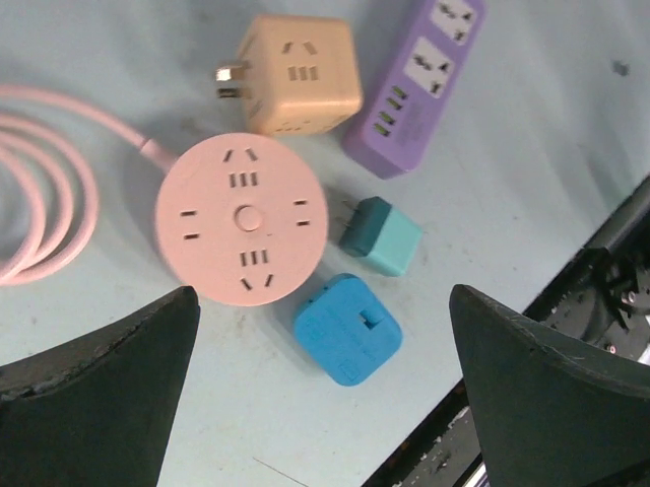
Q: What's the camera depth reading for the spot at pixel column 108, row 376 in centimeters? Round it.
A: 9 centimetres
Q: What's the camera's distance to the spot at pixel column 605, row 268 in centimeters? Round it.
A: 42 centimetres
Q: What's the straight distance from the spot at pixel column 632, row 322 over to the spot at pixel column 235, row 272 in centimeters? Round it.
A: 41 centimetres
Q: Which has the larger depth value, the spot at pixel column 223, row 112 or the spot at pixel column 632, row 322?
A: The spot at pixel column 632, row 322
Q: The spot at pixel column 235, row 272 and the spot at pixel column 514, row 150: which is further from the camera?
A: The spot at pixel column 514, row 150
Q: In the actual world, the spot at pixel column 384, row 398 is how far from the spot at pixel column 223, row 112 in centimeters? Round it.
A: 23 centimetres
